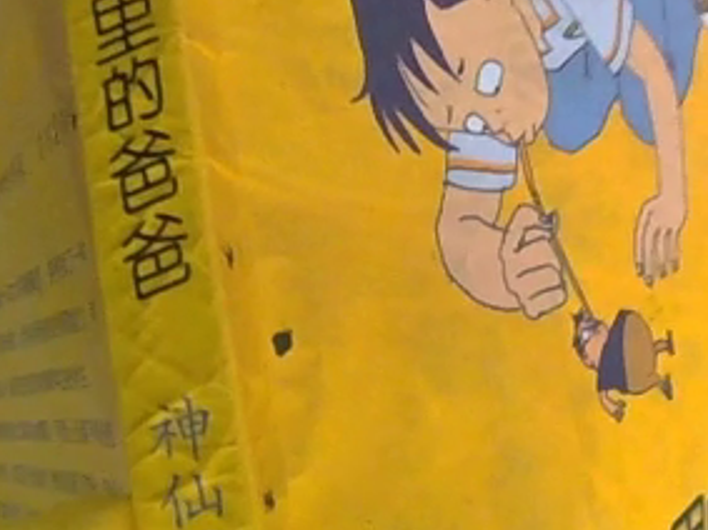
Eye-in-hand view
Find the distance between the yellow book at (454, 206) and the surface at (576, 456). [mm] Leave out the unit. 39
Please tell me the depth of the yellow book at (454, 206) as seen from the camera. [mm] Leave out the unit. 115
How long would a straight line from the surface at (424, 168) to the surface at (419, 8) be, in mm? Leave out the unit. 19
Find the distance between the surface at (424, 168) and the camera. [mm] Leave out the unit. 112
I'm trying to tell which is farther from the camera, the surface at (576, 456) or the surface at (216, 326). surface at (576, 456)
So how far away from us is the surface at (419, 8) in this picture, in mm? Leave out the unit. 112
